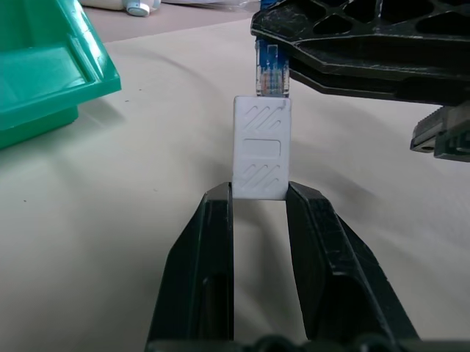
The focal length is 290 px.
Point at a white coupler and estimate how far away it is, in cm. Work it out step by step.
Position in the image: (261, 148)
Endpoints: (260, 199), (262, 97)
Size in the image = √((262 − 260)² + (199 − 97)²) = 102 px
Real size ≈ 3.4 cm
Depth = focal length × real size ÷ size in the image = 290 × 3.4 ÷ 102 = 9.7 cm
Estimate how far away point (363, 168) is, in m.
0.165
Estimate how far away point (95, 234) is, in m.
0.110
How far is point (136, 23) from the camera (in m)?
0.314
